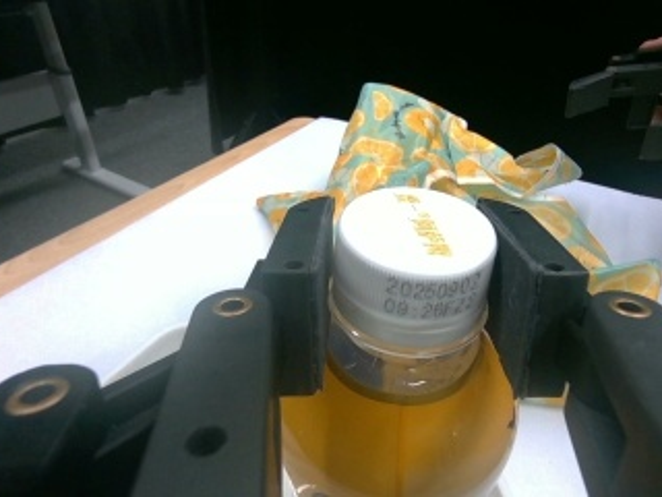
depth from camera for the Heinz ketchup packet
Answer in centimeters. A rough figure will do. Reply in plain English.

No Heinz ketchup packet in view, so I can't say.

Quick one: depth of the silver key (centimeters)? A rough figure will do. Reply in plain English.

I don't see any silver key in this image.

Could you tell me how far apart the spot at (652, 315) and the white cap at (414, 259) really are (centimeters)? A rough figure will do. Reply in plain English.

It comes to 4 cm.

